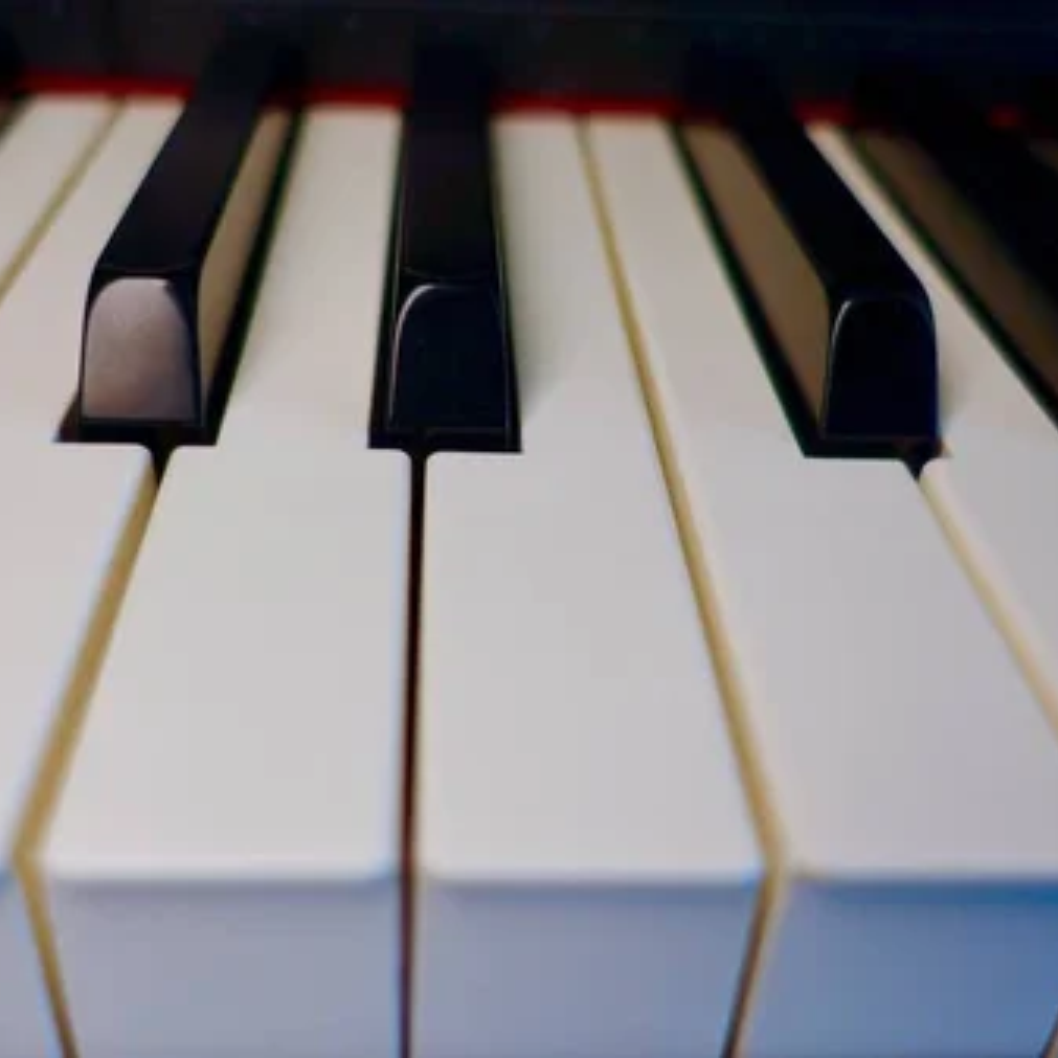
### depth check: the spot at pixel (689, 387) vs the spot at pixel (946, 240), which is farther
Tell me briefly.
The spot at pixel (946, 240) is more distant.

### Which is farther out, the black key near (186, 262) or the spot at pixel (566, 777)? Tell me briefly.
It would be the black key near (186, 262).

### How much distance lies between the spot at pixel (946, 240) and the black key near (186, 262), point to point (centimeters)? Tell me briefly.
They're about 10.2 cm apart.

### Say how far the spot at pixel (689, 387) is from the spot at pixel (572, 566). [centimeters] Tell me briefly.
Just about 3.9 cm.

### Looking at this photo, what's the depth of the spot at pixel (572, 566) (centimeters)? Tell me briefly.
Its depth is about 17.2 cm.

